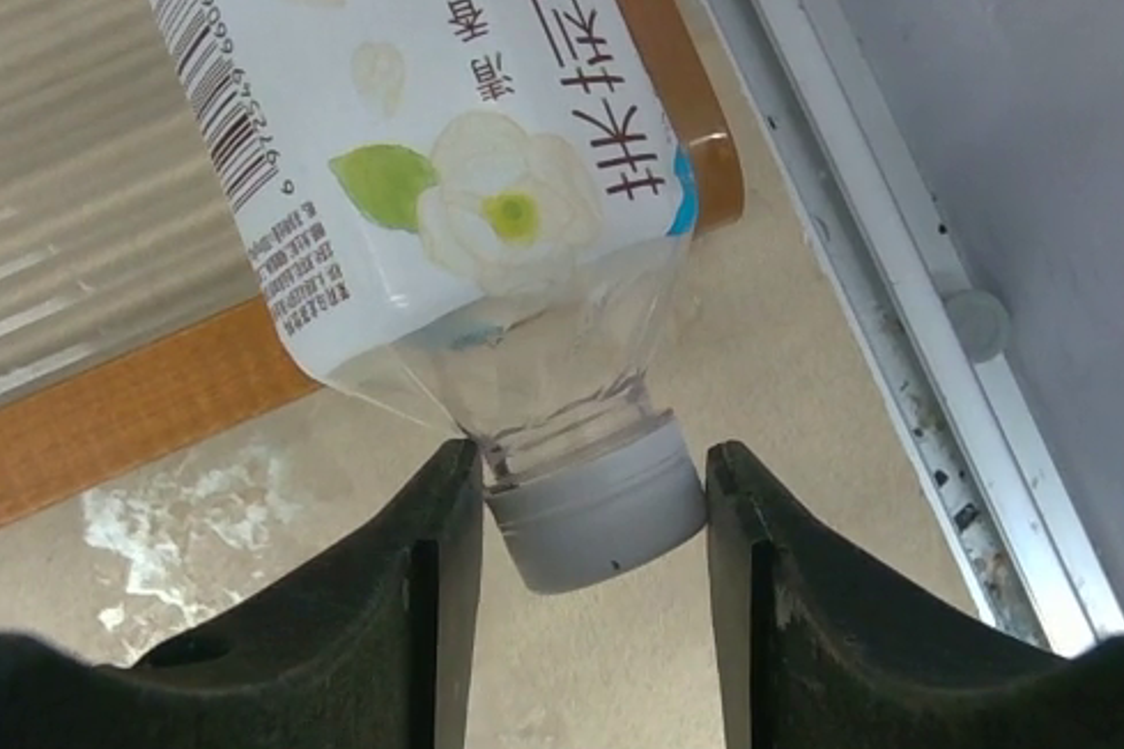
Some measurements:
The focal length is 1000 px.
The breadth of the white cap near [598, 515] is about 0.015 m.
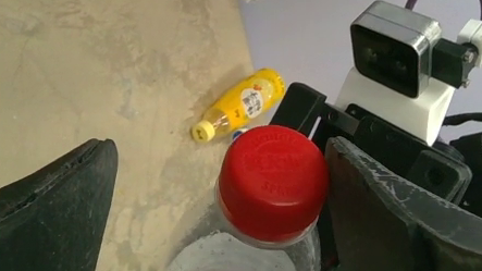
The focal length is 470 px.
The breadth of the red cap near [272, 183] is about 0.030 m.
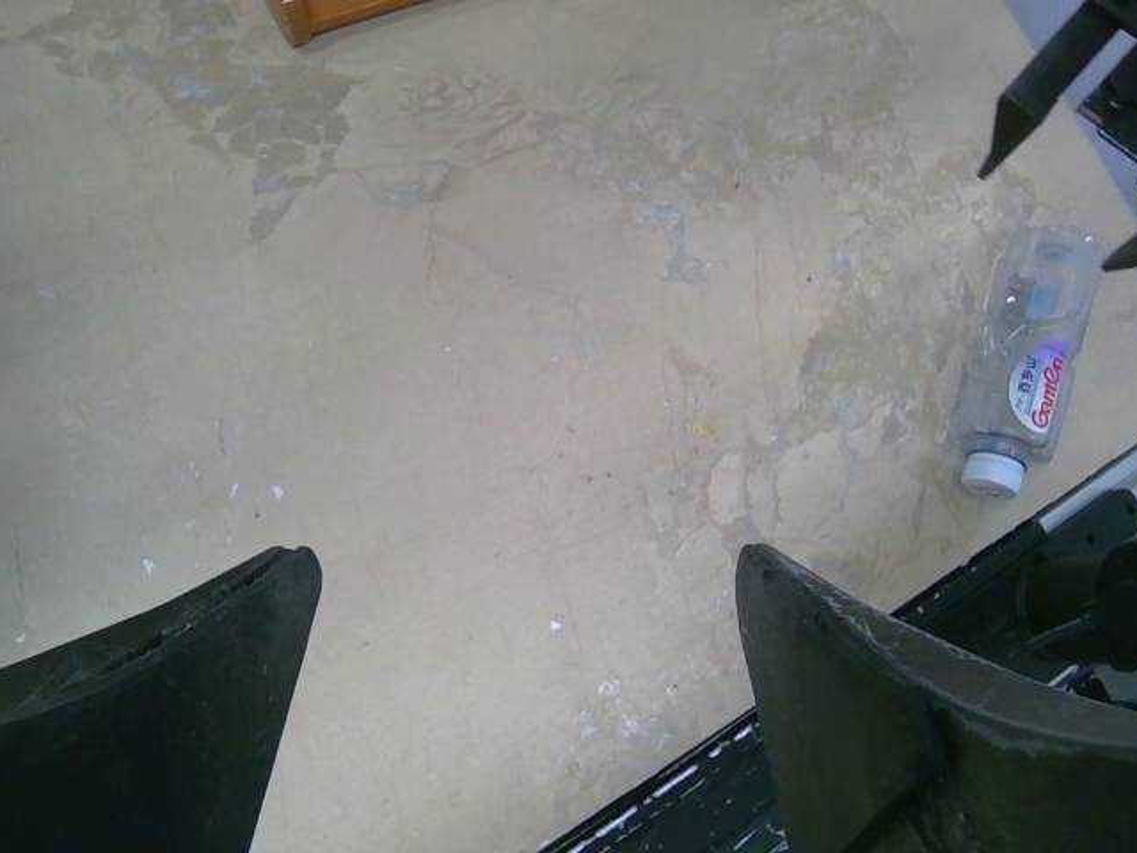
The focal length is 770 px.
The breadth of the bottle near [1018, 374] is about 0.060 m.
